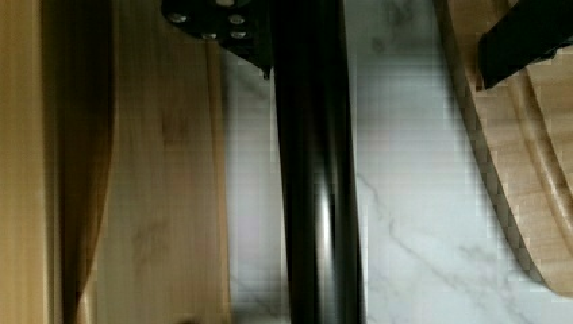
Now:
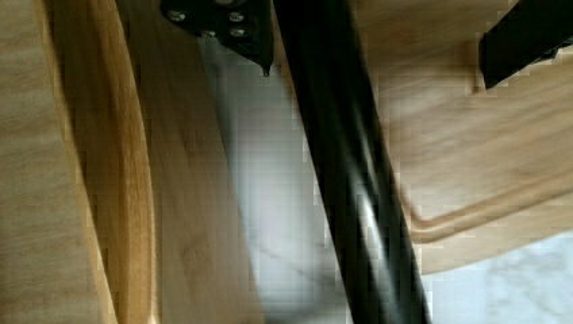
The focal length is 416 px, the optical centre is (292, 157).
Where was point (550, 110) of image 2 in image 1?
out of view
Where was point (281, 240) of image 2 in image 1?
[418, 234]
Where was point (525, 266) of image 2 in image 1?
out of view
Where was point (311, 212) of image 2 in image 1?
[455, 210]
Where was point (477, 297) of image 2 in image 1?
out of view
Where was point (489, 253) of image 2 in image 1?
out of view
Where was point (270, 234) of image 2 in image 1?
[407, 225]
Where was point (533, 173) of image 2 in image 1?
out of view
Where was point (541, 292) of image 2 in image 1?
out of view
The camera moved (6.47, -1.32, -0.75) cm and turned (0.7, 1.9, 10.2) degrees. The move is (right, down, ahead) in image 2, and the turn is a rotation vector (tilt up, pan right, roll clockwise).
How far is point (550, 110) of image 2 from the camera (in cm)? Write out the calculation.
Match in image 1: out of view, so can't triangulate
Depth ~ 18.2 cm
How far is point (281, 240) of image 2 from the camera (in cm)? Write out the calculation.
Match in image 1: (418, 234)
Lens distortion: small
With the camera's turn undone = (418, 234) rotated by (-0.7, -1.9, -10.2) degrees = (415, 216)
Shift in x = 415 - 281 = 134 px
Pixels from centre = 415 - 292 = 123 px
Depth = (focal length * move right - pixels from centre * move ahead) / shift = (416 * 6.47 - 123 * (-0.75)) / 134 = (2691.52 - (-92.25)) / 134 = 2783.77 / 134 = 20.8 cm
